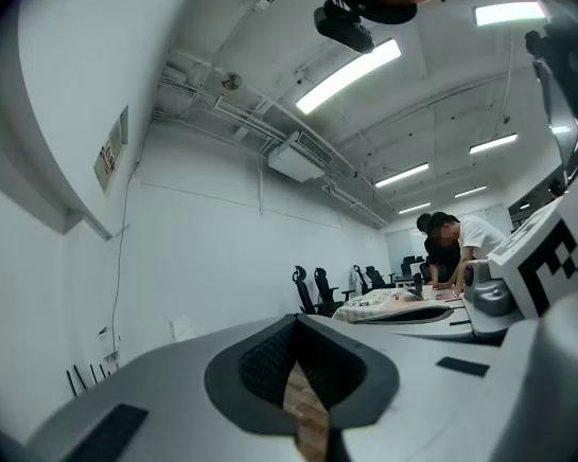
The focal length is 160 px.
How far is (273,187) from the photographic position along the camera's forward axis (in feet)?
8.707

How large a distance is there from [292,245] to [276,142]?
5.377 feet

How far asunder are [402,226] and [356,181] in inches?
132.51

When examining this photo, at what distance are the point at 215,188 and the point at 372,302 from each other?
214.3cm

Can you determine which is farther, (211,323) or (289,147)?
(289,147)

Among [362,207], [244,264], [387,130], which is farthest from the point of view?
[362,207]

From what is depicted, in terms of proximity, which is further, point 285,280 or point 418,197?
point 418,197

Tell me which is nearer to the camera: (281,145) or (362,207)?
(281,145)

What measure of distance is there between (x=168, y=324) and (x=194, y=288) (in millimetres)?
451

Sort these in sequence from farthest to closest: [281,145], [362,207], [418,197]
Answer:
[418,197] > [362,207] > [281,145]

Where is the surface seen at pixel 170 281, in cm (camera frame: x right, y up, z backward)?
(-117.5, -48.5, -132.9)

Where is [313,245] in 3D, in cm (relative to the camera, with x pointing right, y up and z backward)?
(46.7, -27.3, -302.2)

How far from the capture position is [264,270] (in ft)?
6.996

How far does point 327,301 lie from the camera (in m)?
2.246

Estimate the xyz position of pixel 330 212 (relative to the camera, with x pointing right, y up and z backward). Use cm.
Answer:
(100.4, 45.7, -381.5)

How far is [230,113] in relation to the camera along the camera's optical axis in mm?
1661

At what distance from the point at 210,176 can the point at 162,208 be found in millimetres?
729

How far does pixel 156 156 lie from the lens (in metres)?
1.463

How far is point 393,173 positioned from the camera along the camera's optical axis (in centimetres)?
394.1

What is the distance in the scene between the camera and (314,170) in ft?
8.567

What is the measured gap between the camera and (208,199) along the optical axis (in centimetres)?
183.1

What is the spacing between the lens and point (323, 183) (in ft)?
12.745

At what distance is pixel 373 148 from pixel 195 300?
4158 millimetres
